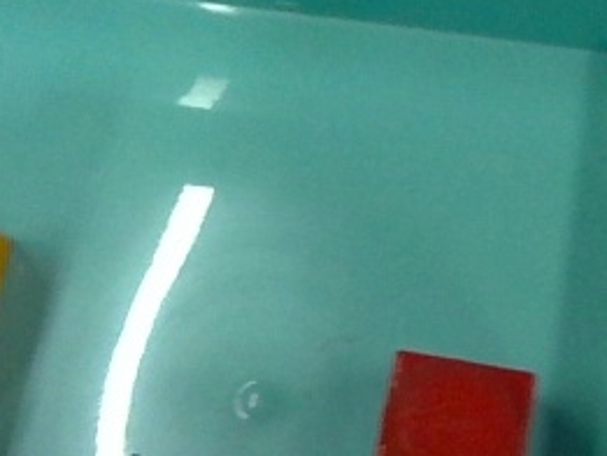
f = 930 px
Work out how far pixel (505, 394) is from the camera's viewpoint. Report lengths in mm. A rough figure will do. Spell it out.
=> one hundred seventy-eight millimetres
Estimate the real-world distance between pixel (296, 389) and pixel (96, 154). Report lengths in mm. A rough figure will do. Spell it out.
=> eighty-six millimetres
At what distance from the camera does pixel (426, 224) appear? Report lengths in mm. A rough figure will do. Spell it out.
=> two hundred forty-one millimetres
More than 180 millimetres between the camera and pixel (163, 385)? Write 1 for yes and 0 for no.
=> 1
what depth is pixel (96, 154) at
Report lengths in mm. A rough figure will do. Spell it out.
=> two hundred sixty-seven millimetres
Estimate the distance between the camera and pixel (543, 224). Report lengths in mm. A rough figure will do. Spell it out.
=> two hundred thirty-five millimetres
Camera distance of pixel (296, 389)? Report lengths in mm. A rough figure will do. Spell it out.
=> two hundred thirty-eight millimetres
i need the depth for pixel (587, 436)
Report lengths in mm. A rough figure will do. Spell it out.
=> two hundred nineteen millimetres
